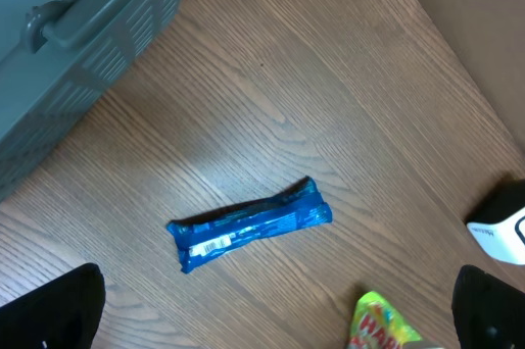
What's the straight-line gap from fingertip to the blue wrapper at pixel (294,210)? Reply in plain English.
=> I estimate 30.8 centimetres.
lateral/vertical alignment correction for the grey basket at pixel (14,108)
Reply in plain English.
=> 12.7 centimetres to the left and 2.7 centimetres up.
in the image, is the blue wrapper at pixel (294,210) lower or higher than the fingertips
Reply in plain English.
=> The blue wrapper at pixel (294,210) is higher in the image.
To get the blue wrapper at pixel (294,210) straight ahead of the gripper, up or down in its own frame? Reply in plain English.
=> Shift down.
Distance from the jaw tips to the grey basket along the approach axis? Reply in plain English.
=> 8.6 centimetres from the fingertips.
